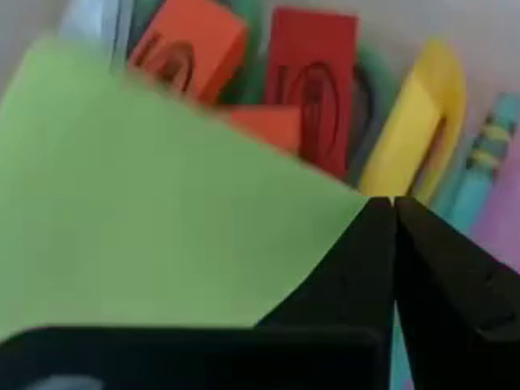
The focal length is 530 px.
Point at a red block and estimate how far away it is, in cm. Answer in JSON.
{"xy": [312, 49], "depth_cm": 11.8}
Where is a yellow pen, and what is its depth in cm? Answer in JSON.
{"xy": [431, 97], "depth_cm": 12.0}
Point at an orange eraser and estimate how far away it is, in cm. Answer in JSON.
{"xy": [189, 51], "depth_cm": 11.2}
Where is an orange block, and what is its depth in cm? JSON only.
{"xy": [268, 123], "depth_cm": 11.1}
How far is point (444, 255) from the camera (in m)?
0.078
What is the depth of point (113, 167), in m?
0.099
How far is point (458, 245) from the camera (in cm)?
8.1
